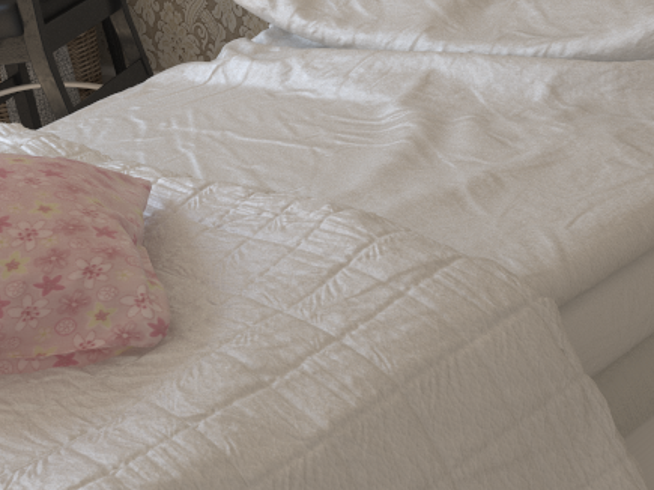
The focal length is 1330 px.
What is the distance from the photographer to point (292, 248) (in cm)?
137

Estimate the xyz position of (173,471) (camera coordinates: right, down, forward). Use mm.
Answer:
(-122, 177, 1077)

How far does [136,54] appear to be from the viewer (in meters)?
3.18

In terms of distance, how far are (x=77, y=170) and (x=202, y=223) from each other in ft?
0.54

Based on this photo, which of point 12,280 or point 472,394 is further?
point 12,280

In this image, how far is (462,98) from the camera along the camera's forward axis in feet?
6.01

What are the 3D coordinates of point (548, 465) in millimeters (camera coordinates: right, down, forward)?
(189, 187, 1213)

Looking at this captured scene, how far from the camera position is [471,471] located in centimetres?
117

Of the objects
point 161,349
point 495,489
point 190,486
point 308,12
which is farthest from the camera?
point 308,12

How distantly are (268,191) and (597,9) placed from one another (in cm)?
62

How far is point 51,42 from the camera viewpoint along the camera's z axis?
2.86 m

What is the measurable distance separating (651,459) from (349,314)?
0.36 meters

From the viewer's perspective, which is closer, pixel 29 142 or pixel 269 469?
pixel 269 469

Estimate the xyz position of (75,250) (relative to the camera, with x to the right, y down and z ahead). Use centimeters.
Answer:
(-24, 1, 129)

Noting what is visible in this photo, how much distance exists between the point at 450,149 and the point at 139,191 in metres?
0.41

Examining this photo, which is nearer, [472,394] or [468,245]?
[472,394]

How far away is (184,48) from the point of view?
11.7ft

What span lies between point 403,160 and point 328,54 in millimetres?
458

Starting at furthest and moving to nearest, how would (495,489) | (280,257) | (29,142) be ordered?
(29,142), (280,257), (495,489)

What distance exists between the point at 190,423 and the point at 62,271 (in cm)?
24

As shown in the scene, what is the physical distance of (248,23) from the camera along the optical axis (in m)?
3.30

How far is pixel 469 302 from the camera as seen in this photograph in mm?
1229

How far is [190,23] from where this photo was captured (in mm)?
3494
